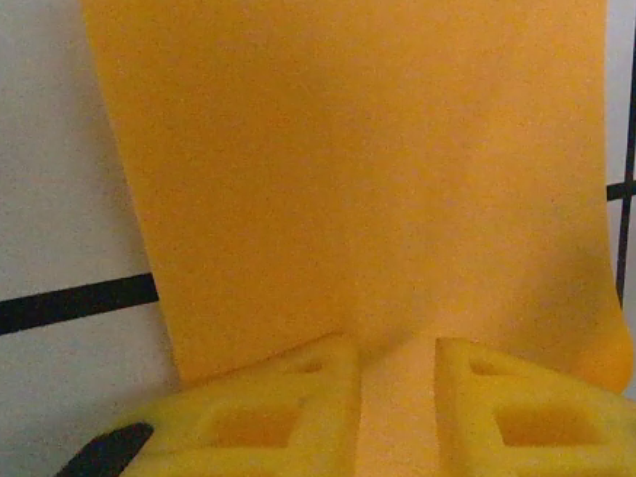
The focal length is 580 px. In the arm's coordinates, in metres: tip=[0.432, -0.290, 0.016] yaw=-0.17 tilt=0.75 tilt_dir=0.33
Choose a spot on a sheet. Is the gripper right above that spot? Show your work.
Sheet: at (360, 151)
Where the gripper would land: (377, 353)
Gap right in the picture ≈ -0.004 m
Gap up in the picture ≈ 0.035 m
Picture right, in the arm's axes = (cos(yaw), sin(yaw)) = (cos(-0.17), sin(-0.17)) = (0.986, -0.169)
Picture up, in the arm's axes = (-sin(yaw), cos(yaw)) = (0.169, 0.986)
Move = gap right × picture right + gap up × picture up = -0.004 × (0.986, -0.169) + 0.035 × (0.169, 0.986) = (0.002, 0.035) m
Target = tip + move = (0.432, -0.290) + (0.002, 0.035) = (0.434, -0.255) m
Length of the move = √(0.002² + 0.035²) = 0.035 m
Lined up (within 0.02 m)? 0.035 ≥ 0.02, so no
